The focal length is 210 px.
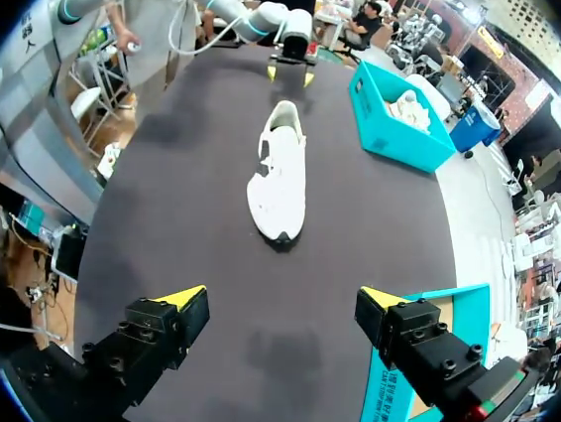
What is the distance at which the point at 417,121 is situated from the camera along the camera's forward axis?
21.72 inches

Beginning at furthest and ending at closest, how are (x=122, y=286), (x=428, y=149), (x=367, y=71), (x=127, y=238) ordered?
(x=367, y=71) > (x=428, y=149) > (x=127, y=238) > (x=122, y=286)

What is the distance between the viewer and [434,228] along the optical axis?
0.491 m

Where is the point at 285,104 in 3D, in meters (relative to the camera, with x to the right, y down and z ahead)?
(0.011, -0.223, 0.399)

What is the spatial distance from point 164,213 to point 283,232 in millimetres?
244

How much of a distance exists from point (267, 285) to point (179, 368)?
23.6cm

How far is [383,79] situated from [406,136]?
0.362m

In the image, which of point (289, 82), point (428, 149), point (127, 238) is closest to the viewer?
point (127, 238)

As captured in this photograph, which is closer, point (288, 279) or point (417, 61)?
point (288, 279)

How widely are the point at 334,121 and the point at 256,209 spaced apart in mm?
397

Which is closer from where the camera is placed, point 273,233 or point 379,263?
point 273,233

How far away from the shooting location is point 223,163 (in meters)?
0.449

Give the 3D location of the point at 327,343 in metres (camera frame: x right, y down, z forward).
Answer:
(0.088, 0.248, 0.330)

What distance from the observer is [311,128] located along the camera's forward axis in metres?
0.548

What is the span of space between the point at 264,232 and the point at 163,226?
0.203 metres

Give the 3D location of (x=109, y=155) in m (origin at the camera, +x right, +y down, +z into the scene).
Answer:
(-0.891, -0.293, 0.789)

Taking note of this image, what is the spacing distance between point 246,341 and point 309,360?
12.3cm

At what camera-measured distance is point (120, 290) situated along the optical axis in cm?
29.3

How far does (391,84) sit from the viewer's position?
64.7 centimetres

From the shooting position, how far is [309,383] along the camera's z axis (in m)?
0.289

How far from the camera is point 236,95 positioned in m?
0.559

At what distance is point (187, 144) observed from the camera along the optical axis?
1.491 feet
